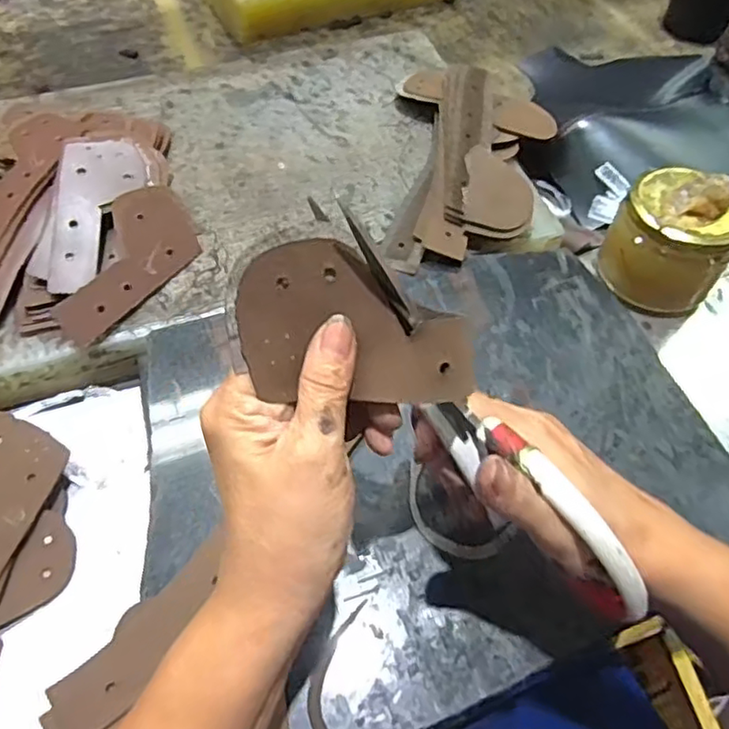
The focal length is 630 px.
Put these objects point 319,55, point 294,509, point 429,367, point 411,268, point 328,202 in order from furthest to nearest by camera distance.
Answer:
point 319,55, point 328,202, point 411,268, point 429,367, point 294,509

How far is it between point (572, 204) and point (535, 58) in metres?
0.25

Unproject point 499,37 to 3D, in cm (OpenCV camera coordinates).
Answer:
(15.8, -38.5, 72.0)

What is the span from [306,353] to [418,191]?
0.931ft

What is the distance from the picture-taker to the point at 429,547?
1.187 ft

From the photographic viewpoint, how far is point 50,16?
703mm

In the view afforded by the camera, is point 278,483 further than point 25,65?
No

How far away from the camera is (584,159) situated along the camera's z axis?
1.871 feet

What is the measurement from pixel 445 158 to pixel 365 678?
360 mm

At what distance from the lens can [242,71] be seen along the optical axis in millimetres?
585

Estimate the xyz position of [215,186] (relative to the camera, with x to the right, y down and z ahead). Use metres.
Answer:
(-0.124, -0.147, 0.508)

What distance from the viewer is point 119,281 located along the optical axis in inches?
16.79

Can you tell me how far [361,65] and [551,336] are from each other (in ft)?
1.14

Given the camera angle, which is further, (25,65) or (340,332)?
(25,65)

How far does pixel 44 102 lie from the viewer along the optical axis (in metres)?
0.54

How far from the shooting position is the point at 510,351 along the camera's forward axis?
16.77 inches

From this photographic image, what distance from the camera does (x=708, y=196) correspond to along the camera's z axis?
0.44 metres

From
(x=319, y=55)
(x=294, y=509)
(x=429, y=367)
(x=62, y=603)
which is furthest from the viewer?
(x=319, y=55)

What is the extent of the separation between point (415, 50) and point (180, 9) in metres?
0.31

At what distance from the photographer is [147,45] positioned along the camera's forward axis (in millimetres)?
682

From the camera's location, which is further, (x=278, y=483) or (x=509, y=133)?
(x=509, y=133)

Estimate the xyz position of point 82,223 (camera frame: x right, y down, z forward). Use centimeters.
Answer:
(-19.6, -9.8, 42.6)

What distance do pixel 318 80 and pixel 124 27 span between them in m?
0.29
